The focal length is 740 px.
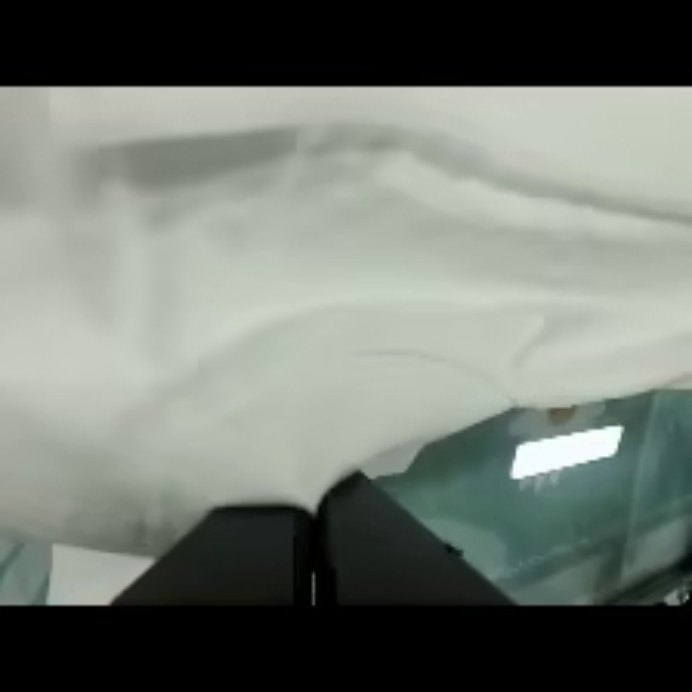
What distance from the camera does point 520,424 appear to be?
0.431 meters

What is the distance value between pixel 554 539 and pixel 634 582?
0.630 feet

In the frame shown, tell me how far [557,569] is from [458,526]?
15.5 cm

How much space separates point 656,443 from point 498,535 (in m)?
0.207

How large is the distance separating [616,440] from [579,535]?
0.075 meters

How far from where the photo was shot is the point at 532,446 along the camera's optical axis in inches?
17.72

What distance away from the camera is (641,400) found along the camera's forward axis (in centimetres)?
53.8

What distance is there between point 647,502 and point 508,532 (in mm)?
212

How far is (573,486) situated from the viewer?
50.6 cm

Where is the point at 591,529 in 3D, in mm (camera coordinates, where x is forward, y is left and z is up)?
(551, -200, -128)

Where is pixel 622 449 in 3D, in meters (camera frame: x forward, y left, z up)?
(0.543, -0.220, -0.067)

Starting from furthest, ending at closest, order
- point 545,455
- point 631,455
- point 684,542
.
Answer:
1. point 684,542
2. point 631,455
3. point 545,455

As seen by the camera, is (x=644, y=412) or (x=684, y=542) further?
(x=684, y=542)

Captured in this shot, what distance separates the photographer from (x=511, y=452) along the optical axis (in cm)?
43.4

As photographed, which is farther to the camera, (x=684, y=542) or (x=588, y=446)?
(x=684, y=542)

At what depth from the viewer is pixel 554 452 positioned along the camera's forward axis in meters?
0.472

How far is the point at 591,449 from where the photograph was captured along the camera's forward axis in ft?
1.666

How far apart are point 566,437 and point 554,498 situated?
4.5cm

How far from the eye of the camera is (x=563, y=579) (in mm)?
541

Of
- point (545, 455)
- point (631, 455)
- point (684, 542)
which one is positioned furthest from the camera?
point (684, 542)

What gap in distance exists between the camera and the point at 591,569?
57.4 cm

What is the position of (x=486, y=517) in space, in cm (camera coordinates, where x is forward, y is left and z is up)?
(43.9, -9.7, -9.4)
